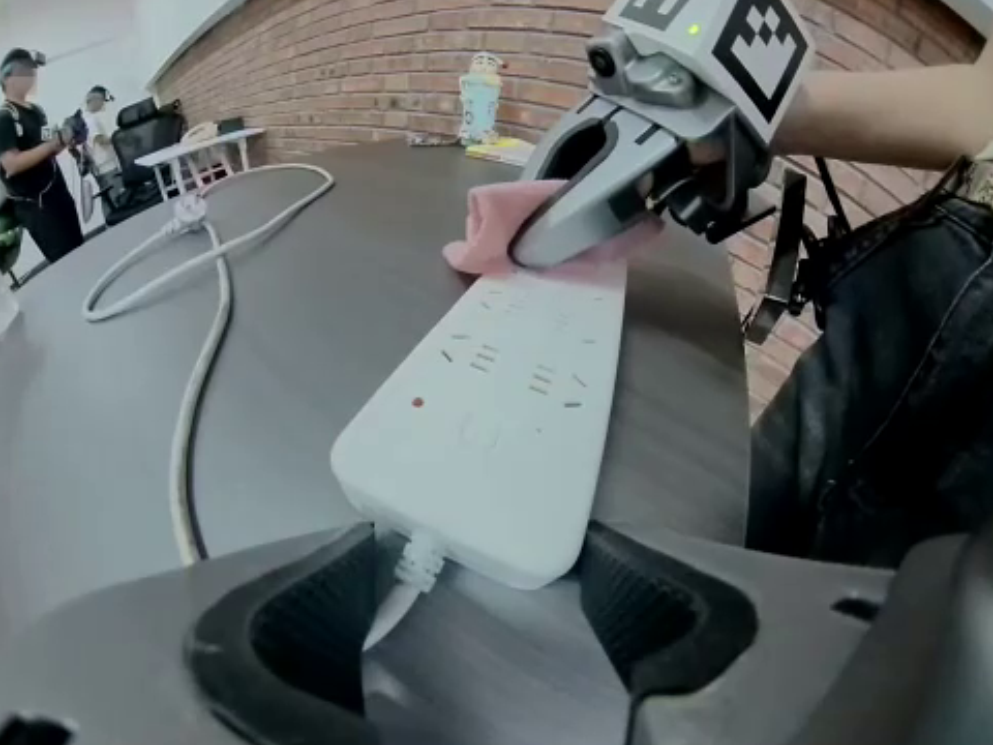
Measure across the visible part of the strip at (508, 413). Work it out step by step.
Physical span: about 8.6 cm
Edge pixels: (379, 388), (607, 433)
Apparent span = sqrt((607 - 379)^2 + (433 - 388)^2) = 232 px
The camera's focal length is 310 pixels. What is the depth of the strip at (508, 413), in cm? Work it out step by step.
Distance = focal length * physical span / apparent span = 310 * 8.6 / 232 = 11.5 cm
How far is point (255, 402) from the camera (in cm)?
13.6
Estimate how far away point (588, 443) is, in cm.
10.7
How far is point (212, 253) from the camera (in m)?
0.212
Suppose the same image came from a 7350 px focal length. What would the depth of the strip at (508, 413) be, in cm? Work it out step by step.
Distance = focal length * physical span / apparent span = 7350 * 8.6 / 232 = 272.5 cm
